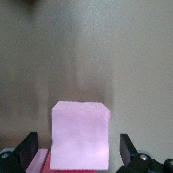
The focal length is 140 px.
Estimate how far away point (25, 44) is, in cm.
18.5
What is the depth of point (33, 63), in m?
0.187
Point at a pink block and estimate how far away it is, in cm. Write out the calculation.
Position in the image: (79, 140)
Edges: (51, 135), (108, 136)
Size in pixels = √((108 - 51)² + (136 - 135)²) = 57 px
Actual size ≈ 5.5 cm
Distance = focal length · actual size / size in pixels = 140 · 5.5 / 57 = 13.5 cm
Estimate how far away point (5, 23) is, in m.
0.182
